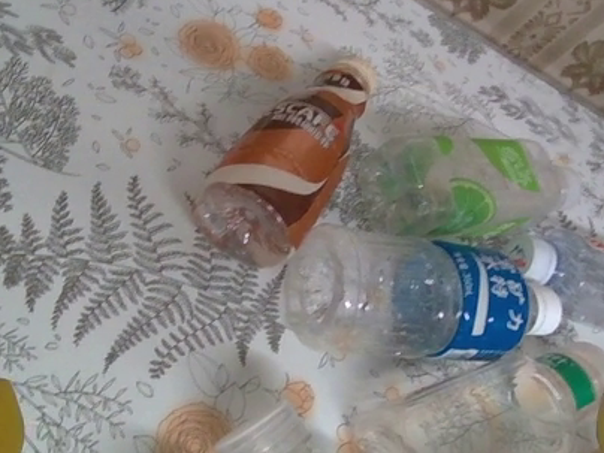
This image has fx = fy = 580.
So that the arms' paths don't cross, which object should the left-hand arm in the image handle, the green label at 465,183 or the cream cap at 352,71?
The cream cap.
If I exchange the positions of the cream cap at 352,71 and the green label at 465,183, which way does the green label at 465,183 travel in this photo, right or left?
Left.
